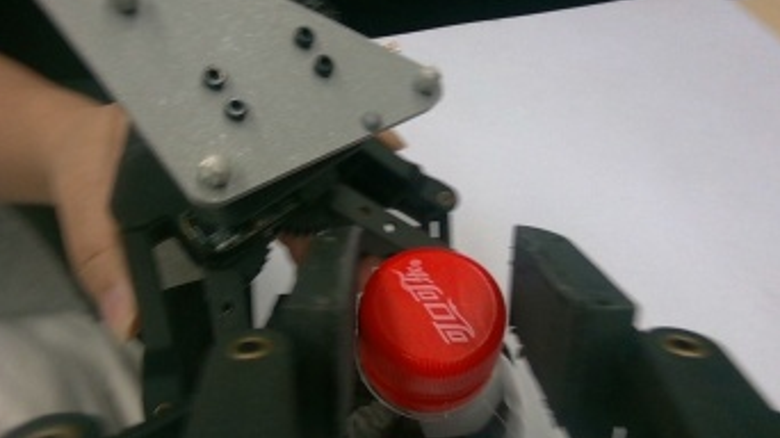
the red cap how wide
I'd put it at 3.0 centimetres.
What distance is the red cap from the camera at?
It's about 10.3 centimetres away.
